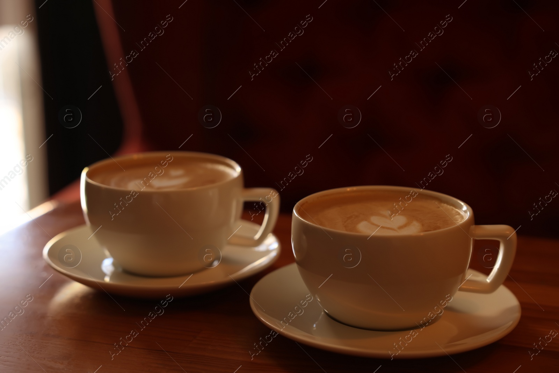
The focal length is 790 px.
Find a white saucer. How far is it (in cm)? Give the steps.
Position in the image: (346, 339)
Edge pixels: (253, 310), (512, 328)
Size in pixels = √((512 − 253)² + (328 − 310)²) = 260 px
Physical size ≈ 15.0 cm
Depth = focal length × physical size / size in pixels = 790 × 15.0 / 260 = 45.6 cm
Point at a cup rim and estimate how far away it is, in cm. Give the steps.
Position in the image: (393, 188)
Edge pixels: (295, 207), (472, 210)
Size in pixels = √((472 − 295)² + (210 − 207)²) = 177 px
Physical size ≈ 10.9 cm
Depth = focal length × physical size / size in pixels = 790 × 10.9 / 177 = 48.6 cm
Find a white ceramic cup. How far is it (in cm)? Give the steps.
Position in the image: (393, 266)
Edge pixels: (298, 268), (511, 263)
Size in pixels = √((511 − 298)² + (268 − 263)²) = 213 px
Physical size ≈ 11.9 cm
Depth = focal length × physical size / size in pixels = 790 × 11.9 / 213 = 44.1 cm
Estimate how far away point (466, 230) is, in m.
0.446
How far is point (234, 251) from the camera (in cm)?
58.6
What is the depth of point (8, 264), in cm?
57.7
